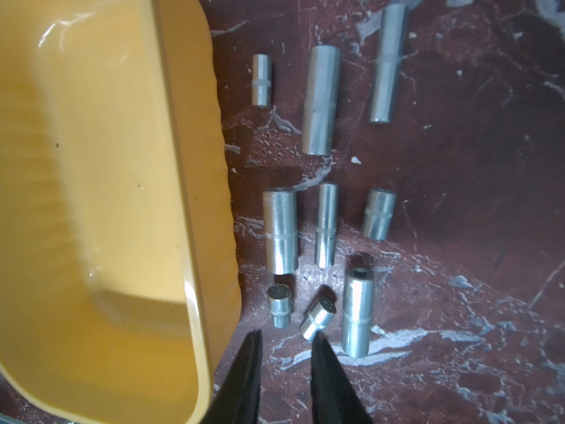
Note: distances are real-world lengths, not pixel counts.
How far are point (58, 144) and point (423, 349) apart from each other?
292mm

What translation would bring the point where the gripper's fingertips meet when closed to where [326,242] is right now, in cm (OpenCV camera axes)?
(2.5, -3.3, 4.4)

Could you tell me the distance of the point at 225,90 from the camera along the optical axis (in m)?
0.146

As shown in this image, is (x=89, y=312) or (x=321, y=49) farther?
(x=89, y=312)

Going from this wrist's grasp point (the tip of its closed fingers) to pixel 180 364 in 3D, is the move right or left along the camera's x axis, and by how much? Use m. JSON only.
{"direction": "left", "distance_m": 0.073}

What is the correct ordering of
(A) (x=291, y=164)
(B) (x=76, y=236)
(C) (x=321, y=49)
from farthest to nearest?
1. (B) (x=76, y=236)
2. (A) (x=291, y=164)
3. (C) (x=321, y=49)

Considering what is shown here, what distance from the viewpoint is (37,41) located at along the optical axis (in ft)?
0.551

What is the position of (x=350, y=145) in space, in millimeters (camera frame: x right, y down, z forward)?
(38, -35, 134)

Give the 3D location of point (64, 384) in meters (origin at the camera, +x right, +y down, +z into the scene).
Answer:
(-0.145, 0.107, 0.161)

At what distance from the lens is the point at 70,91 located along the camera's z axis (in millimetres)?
170

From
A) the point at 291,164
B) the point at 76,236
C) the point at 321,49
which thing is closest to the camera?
the point at 321,49

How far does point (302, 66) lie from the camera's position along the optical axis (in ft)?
0.430

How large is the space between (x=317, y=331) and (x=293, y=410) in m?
0.080

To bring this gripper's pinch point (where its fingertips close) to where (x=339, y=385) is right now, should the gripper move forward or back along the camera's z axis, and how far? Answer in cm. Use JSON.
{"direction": "back", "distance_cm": 2.8}

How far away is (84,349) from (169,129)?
0.623 feet

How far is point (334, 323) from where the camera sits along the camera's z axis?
0.529 feet

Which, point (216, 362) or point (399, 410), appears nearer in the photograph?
point (216, 362)

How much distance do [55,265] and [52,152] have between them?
82 millimetres

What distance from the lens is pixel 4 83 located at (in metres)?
0.165

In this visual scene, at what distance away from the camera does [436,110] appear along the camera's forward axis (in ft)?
0.393

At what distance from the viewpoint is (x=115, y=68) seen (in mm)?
157

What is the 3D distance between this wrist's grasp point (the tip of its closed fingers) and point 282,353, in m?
0.095

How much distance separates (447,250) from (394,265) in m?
0.029

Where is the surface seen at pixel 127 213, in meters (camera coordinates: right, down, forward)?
(-0.117, 0.001, 0.181)

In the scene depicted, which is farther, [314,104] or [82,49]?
[82,49]

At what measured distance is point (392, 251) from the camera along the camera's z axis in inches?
5.55

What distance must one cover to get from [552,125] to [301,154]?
0.391 ft
